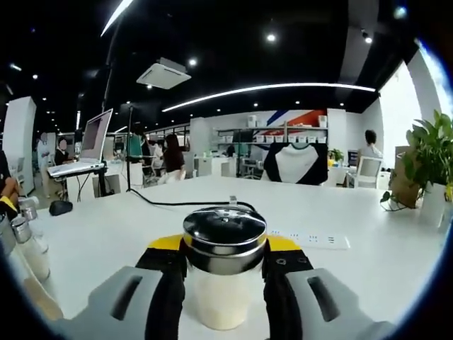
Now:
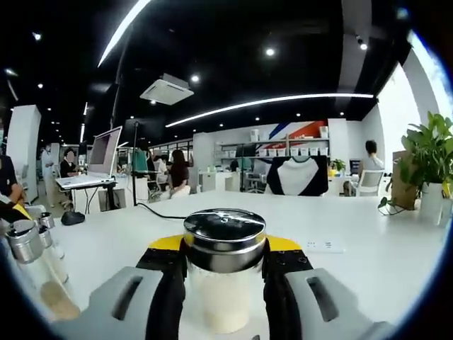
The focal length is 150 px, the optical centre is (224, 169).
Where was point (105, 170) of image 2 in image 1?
[96, 155]
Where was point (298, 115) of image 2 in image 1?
[297, 102]
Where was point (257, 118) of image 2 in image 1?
[255, 104]
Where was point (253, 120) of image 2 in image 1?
[251, 106]
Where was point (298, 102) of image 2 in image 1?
[297, 90]
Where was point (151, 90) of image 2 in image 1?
[147, 74]
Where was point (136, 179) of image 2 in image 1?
[131, 164]
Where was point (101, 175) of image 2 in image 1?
[91, 160]
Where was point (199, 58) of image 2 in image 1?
[197, 42]
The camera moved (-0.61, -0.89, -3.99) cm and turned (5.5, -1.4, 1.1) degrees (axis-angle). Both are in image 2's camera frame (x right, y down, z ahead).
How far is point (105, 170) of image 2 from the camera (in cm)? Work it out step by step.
Same point in image 1: (96, 155)
Lens distortion: too large to triangulate
Depth ≈ 52.1 cm
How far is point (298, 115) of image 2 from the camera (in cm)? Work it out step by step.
Same point in image 1: (297, 102)
Lens distortion: too large to triangulate
Depth ≈ 444.6 cm
